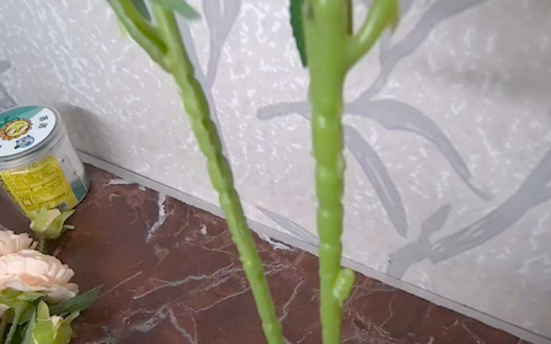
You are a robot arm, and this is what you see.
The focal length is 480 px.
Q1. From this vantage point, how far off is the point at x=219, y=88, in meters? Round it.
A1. Depth: 0.46 m.

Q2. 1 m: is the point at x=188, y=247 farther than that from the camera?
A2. No.

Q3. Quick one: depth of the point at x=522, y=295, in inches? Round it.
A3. About 16 in from the camera.

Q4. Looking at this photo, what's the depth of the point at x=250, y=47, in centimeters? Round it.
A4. Looks like 41 cm.

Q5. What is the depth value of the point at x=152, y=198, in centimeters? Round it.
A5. The camera is 57 cm from the point at x=152, y=198.

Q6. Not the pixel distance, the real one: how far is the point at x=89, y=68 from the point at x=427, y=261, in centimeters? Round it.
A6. About 40 cm apart.

